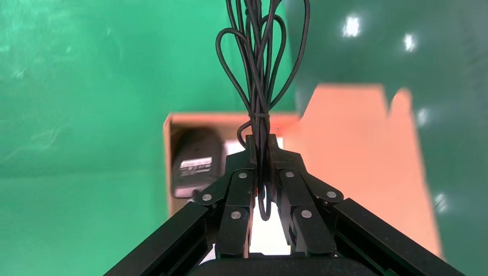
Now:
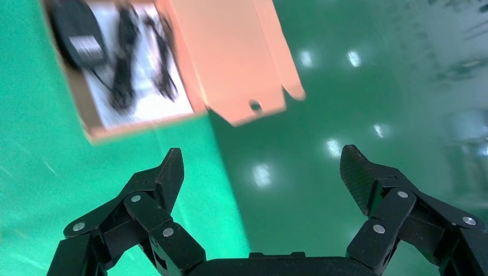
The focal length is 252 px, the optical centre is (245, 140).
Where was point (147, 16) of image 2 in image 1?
hidden
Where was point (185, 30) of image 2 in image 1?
hidden
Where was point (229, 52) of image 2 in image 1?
hidden
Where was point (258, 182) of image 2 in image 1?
out of view
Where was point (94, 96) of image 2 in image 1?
hidden
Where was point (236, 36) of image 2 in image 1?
[364, 190]
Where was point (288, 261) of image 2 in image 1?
on the gripper
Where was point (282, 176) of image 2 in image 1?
out of view
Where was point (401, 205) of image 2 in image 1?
on the gripper
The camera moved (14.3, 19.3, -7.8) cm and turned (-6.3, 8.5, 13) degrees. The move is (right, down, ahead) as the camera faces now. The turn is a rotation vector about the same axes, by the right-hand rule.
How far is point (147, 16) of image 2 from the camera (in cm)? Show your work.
Match in image 1: hidden, so can't triangulate
Estimated depth ≈ 45.3 cm
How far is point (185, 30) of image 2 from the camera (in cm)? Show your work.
Match in image 1: hidden, so can't triangulate
Estimated depth ≈ 42.5 cm
